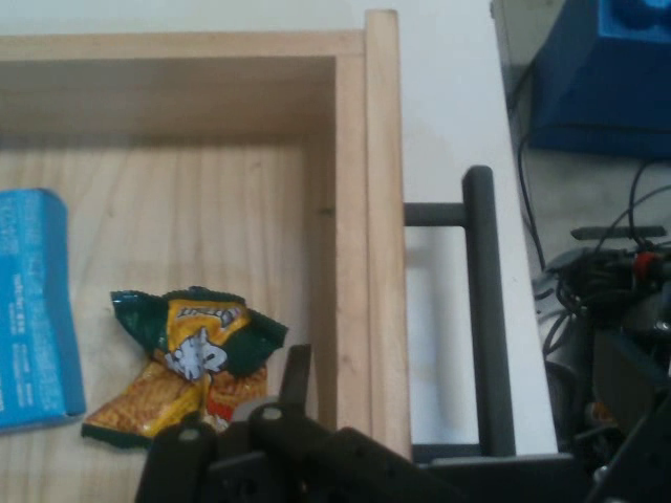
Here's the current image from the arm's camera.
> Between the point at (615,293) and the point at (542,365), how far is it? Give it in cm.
43.0 cm.
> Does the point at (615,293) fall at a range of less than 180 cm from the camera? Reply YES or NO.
YES.
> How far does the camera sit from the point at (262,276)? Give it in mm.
369 mm.
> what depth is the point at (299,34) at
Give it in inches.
12.4 in.
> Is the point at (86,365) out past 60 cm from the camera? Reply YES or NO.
NO.
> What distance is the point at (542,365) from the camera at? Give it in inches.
14.4 in.
